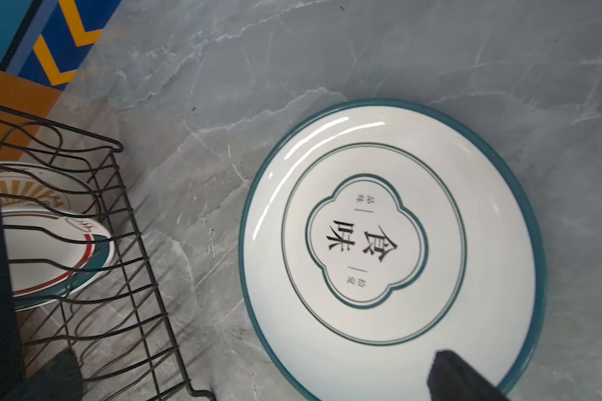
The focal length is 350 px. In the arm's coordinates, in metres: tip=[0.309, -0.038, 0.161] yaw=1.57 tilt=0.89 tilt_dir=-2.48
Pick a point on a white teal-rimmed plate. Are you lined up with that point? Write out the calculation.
White teal-rimmed plate: at (392, 254)
Where the gripper would land, going straight down: (400, 299)
Error right in the picture ≈ -0.002 m
Error up in the picture ≈ 0.025 m
Picture right, in the arm's axes = (cos(yaw), sin(yaw)) = (cos(1.57), sin(1.57)) = (0.001, 1.000)
Picture up, in the arm's axes = (-sin(yaw), cos(yaw)) = (-1.000, 0.001)
Move = error right * picture right + error up * picture up = -0.002 * (0.001, 1.000) + 0.025 * (-1.000, 0.001) = (-0.025, -0.002) m
Goal = tip + move = (0.309, -0.038) + (-0.025, -0.002) = (0.284, -0.040) m
Distance to move = sqrt((-0.025)^2 + (-0.002)^2) = 0.025 m
Lined up (within 0.02 m)? 0.025 >= 0.02, so no
